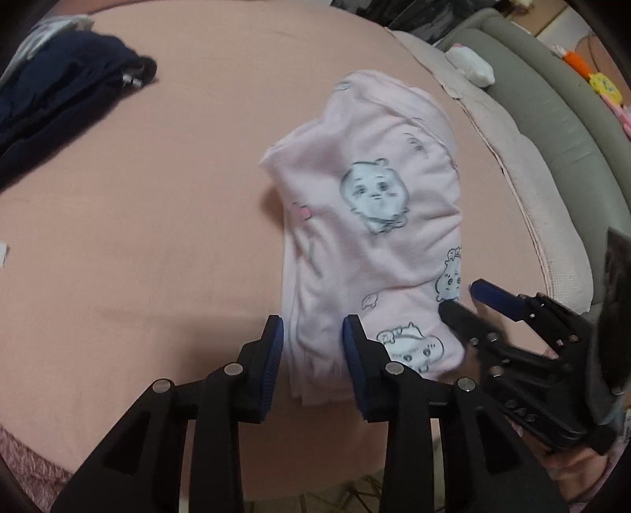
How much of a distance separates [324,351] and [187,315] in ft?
0.258

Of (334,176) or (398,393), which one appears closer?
(398,393)

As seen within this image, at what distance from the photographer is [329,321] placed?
12.6 cm

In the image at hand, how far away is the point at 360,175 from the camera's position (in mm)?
122

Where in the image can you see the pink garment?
(375, 245)

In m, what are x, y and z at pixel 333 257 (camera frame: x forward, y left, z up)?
(0.127, -0.011, 0.002)

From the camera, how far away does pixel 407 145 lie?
12.3 cm

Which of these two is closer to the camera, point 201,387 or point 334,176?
point 201,387

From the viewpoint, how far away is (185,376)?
0.112 meters

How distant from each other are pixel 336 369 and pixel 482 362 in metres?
0.107

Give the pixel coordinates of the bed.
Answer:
(157,236)

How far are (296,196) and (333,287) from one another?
51mm

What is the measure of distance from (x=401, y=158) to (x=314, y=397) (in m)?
0.147

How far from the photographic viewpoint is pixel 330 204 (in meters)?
0.122

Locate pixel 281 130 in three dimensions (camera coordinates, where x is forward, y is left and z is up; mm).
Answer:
(192, 26, 116)

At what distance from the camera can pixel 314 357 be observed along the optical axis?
123 millimetres

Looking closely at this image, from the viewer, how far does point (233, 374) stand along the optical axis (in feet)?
0.239

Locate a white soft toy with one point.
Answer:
[471,66]

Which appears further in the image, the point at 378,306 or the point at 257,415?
the point at 378,306

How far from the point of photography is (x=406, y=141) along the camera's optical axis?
0.123 meters
